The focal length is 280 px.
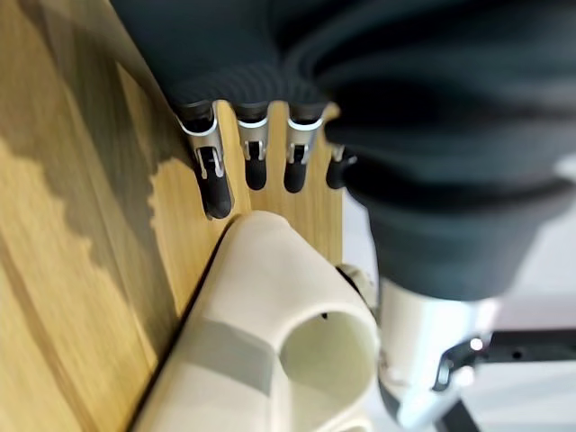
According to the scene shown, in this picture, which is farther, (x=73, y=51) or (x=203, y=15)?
(x=73, y=51)

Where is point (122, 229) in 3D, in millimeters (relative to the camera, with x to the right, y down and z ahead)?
(-53, -1, 87)

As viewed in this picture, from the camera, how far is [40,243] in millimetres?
63

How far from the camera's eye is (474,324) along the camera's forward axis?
0.089m

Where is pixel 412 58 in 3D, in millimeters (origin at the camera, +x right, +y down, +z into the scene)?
(16, -23, 37)

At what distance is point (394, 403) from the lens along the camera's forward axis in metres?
0.135

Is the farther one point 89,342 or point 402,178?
point 89,342

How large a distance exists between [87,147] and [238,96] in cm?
4.2

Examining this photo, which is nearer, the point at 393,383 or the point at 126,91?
the point at 126,91

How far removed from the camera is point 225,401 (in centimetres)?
10.0

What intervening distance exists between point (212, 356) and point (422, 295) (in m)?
0.085

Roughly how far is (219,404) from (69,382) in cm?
4.7

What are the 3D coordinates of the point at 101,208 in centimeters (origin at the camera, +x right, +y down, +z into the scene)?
(-5.3, -0.7, 7.8)

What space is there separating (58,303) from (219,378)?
0.060 meters

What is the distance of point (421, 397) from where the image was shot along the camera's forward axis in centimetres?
12.6

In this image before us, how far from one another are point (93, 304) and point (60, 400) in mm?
25

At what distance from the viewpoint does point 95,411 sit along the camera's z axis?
0.275 feet

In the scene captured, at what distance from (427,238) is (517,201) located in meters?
0.016

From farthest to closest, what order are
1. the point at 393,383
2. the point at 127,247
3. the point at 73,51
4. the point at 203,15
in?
the point at 393,383, the point at 127,247, the point at 73,51, the point at 203,15

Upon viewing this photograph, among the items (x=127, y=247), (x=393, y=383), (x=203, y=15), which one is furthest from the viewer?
(x=393, y=383)

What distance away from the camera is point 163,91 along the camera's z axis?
0.064m

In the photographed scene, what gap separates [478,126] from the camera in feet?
0.130

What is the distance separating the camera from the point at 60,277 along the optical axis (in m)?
0.068
